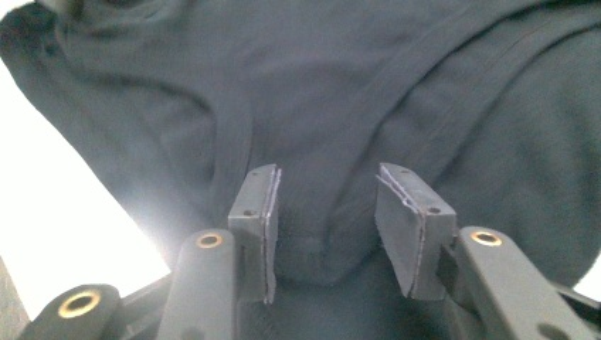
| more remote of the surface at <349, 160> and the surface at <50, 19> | the surface at <50, 19> |
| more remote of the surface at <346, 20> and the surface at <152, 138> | the surface at <346, 20> |
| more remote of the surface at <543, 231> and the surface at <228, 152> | the surface at <228, 152> |
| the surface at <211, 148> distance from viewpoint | 13.5 centimetres |
